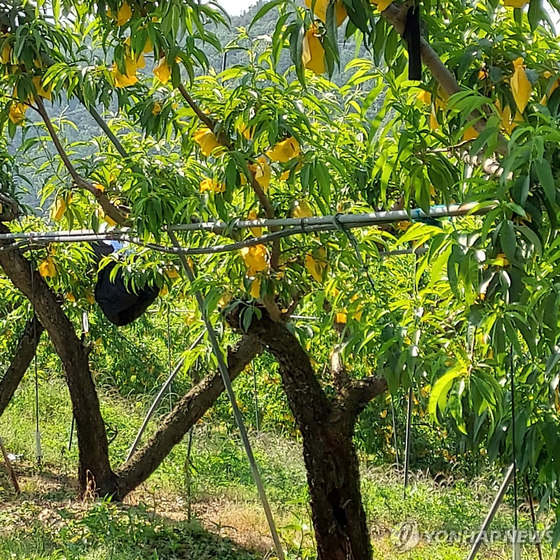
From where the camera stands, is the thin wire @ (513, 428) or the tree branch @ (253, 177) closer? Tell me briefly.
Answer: the thin wire
